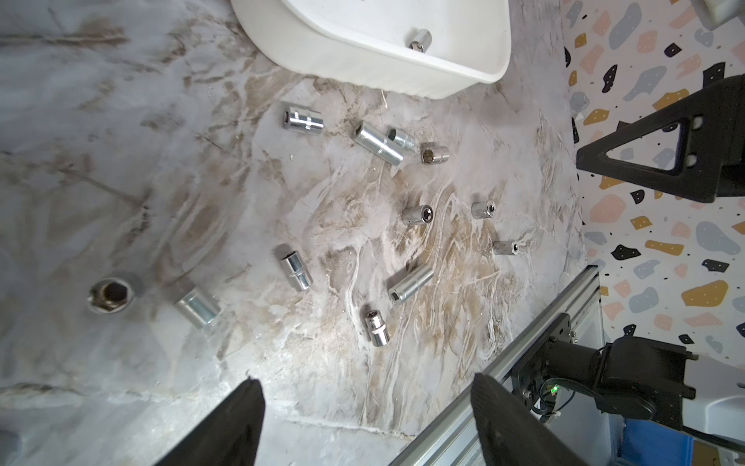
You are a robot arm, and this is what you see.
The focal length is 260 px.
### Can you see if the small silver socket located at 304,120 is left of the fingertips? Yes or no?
Yes.

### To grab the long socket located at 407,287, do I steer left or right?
Right.

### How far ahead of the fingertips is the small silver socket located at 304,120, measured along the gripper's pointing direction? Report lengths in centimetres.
About 13.6 cm.

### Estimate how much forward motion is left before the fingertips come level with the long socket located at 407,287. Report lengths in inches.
About 5.2 in.

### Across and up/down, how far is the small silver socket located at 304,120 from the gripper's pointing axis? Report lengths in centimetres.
4.5 cm to the left / 7.7 cm up.

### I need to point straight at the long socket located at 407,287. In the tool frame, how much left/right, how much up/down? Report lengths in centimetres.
3.5 cm to the right / 5.3 cm down.

